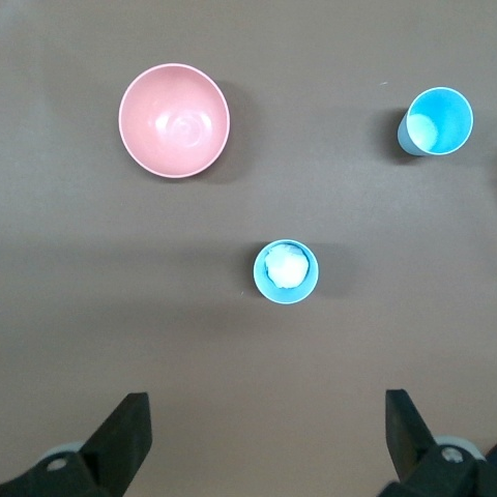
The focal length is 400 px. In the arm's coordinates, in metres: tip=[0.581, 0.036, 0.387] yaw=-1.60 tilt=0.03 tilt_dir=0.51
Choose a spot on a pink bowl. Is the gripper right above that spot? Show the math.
Pink bowl: at (174, 119)
Where the gripper would land: (289, 272)
Offset right in the image ≈ -0.146 m
Offset up in the image ≈ 0.198 m
Image right, in the arm's axes = (cos(yaw), sin(yaw)) = (cos(-1.60), sin(-1.60)) = (-0.029, -1.000)
Image up, in the arm's axes = (-sin(yaw), cos(yaw)) = (1.000, -0.029)
Move = offset right × image right + offset up × image up = -0.146 × (-0.029, -1.000) + 0.198 × (1.000, -0.029) = (0.202, 0.140) m
Target = tip + move = (0.581, 0.036) + (0.202, 0.140) = (0.783, 0.176) m
Distance to move = √(0.202² + 0.140²) = 0.246 m
Lined up (within 0.02 m)? 0.246 ≥ 0.02, so no
